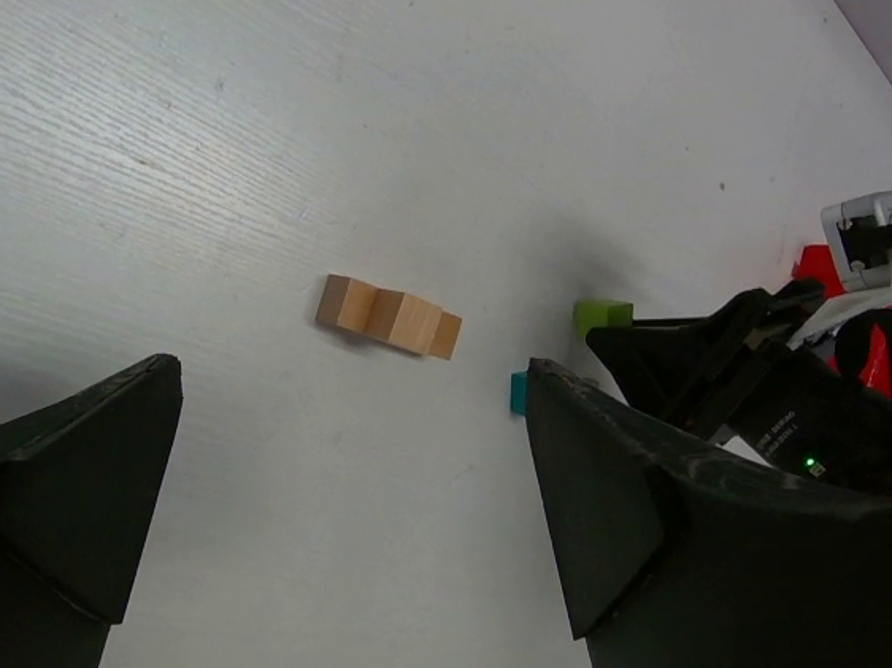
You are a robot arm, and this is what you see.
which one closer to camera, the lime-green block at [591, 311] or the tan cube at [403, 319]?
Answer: tan cube
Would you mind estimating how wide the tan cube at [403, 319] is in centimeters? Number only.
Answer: 3.3
